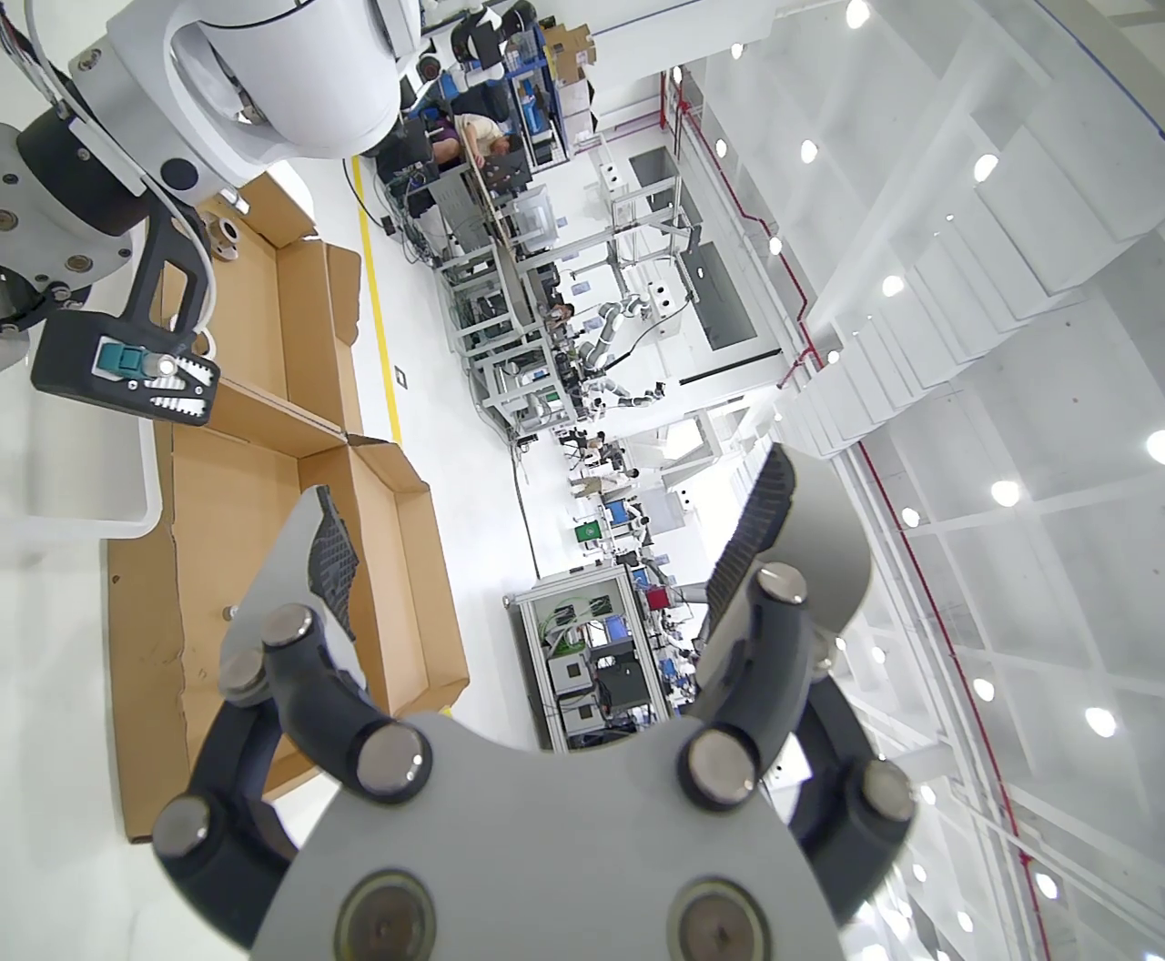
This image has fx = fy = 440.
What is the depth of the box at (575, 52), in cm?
367.6
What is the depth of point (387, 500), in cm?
64.5
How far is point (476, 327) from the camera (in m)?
3.741
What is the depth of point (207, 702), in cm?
32.5
